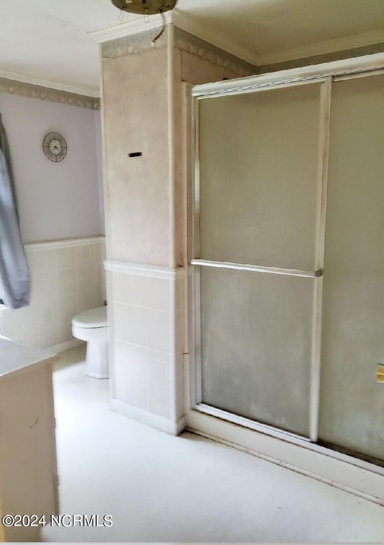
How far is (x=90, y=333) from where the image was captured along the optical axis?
3.13 meters

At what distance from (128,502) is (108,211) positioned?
5.09ft

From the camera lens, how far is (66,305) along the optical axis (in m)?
3.76

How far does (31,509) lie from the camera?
1587 mm

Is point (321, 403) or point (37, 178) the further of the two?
point (37, 178)

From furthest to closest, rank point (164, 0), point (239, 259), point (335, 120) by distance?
point (239, 259) → point (335, 120) → point (164, 0)

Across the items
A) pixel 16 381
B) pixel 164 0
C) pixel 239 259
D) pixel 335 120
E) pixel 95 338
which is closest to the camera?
pixel 164 0

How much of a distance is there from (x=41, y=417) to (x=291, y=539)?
110 cm

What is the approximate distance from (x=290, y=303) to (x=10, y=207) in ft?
7.10

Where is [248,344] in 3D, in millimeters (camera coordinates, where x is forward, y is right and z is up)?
(2283, 300, -379)

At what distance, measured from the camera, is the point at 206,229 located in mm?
2377

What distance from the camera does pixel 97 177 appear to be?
13.0 feet

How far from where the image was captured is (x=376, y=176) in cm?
181

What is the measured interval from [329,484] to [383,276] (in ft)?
3.37

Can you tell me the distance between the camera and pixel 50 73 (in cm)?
320

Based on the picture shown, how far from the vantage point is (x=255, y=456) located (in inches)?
89.7

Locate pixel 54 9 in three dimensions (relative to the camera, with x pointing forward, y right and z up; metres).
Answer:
(2.09, -0.67, 1.27)

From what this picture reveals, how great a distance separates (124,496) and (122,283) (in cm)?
114

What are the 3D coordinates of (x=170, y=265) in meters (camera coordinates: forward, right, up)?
(2.36, -0.12, 0.04)

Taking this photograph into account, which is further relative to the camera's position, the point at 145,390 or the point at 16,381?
the point at 145,390

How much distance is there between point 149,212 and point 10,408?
1.27 metres

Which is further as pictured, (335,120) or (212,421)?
(212,421)

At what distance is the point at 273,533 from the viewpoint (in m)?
1.76
